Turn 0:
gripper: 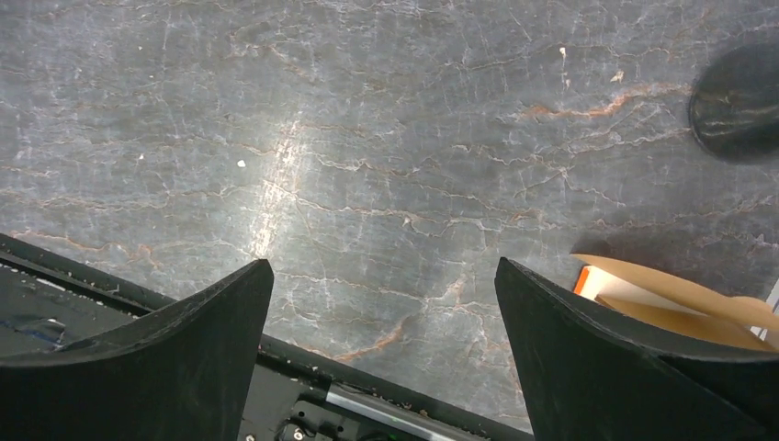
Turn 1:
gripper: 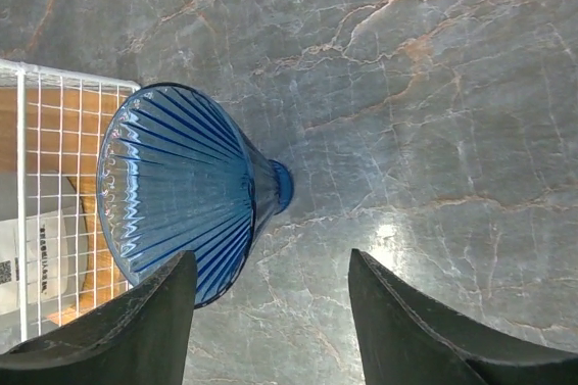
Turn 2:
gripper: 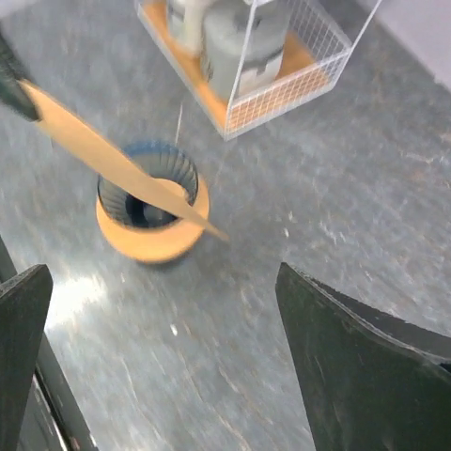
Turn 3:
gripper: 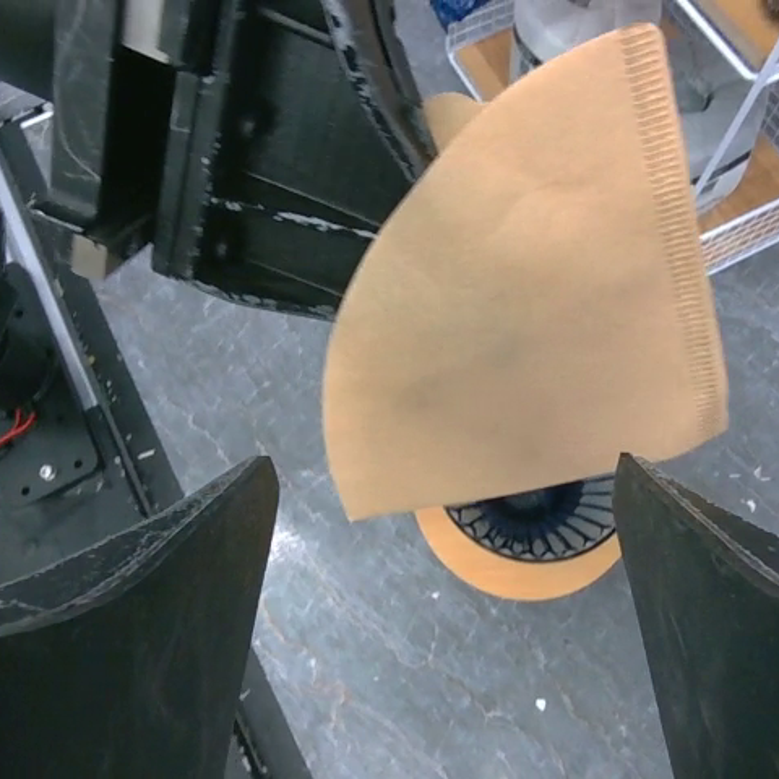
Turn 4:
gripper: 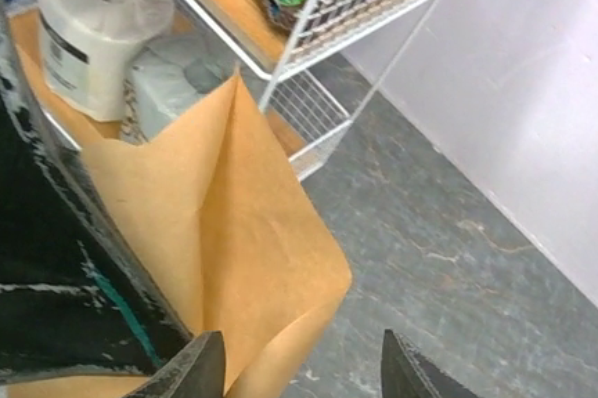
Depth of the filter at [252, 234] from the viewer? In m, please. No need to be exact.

approximately 0.15 m

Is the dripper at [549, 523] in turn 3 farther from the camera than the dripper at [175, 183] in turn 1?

yes

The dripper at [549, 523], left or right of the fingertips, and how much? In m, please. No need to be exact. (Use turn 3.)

right by 0.05 m

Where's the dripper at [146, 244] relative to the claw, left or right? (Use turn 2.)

left

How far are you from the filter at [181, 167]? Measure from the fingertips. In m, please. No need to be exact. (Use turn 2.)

approximately 0.27 m

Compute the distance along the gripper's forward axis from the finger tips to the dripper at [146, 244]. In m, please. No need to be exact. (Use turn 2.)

approximately 0.17 m

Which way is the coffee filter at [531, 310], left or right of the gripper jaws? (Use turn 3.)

right

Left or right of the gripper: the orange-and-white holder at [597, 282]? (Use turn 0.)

right

